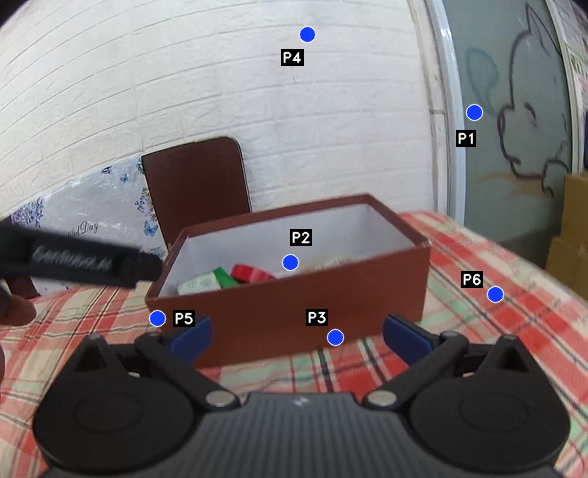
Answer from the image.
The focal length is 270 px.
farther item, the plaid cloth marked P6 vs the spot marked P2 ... the spot marked P2
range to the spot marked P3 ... 26.1 cm
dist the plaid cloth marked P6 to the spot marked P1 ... 54.3 cm
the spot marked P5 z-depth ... 22.1 cm
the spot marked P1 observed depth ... 54.2 cm
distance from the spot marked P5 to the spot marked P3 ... 17.2 cm
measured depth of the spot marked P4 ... 43.5 cm
